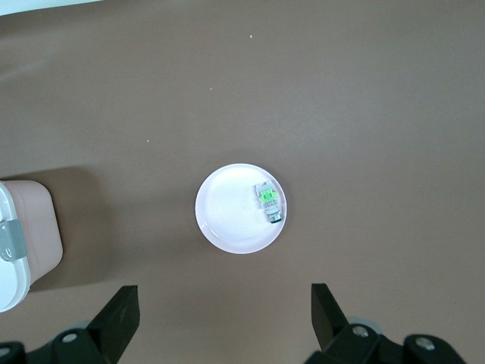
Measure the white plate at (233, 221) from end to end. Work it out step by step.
Physical size ≈ 18.2 cm
Opposite edges: (195, 208), (286, 208)
Size in the image = 286 − 195 = 91 px
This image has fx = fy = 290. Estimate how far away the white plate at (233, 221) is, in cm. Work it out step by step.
Depth = focal length × physical size ÷ size in the image = 290 × 18.2 ÷ 91 = 58.0 cm
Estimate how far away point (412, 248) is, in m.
0.601
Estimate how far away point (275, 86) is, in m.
0.582
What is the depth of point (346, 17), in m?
0.563
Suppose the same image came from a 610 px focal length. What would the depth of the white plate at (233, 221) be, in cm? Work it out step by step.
Depth = focal length × physical size ÷ size in the image = 610 × 18.2 ÷ 91 = 122.0 cm
